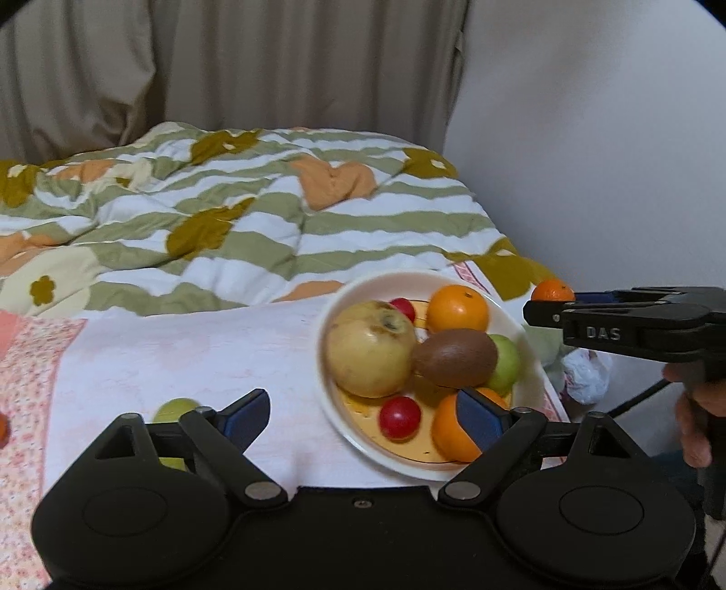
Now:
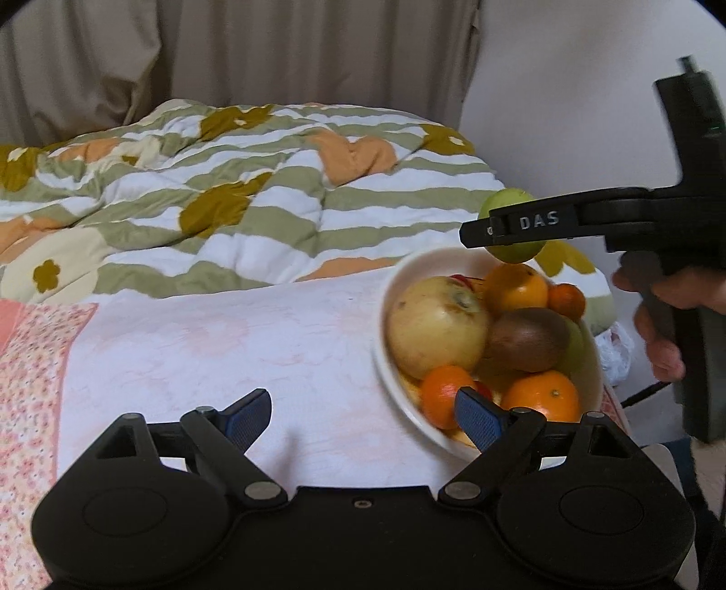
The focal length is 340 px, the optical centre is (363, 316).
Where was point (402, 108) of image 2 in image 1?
[387, 132]
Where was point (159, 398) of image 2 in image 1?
[133, 402]
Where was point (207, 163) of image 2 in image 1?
[195, 187]
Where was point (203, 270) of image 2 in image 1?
[185, 291]
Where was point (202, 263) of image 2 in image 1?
[185, 284]
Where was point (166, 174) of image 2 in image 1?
[157, 197]
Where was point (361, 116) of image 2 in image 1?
[346, 141]
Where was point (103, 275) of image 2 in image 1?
[95, 293]
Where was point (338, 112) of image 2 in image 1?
[323, 137]
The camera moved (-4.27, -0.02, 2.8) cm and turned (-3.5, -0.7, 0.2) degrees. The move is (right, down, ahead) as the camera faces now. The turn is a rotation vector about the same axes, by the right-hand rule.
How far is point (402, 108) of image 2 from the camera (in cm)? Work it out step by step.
Match in image 1: (387, 132)
Lens distortion: too large to triangulate
Depth ~ 121.5 cm
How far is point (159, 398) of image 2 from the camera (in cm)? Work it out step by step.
Match in image 1: (133, 402)
Lens distortion: too large to triangulate
Depth ~ 20.6 cm
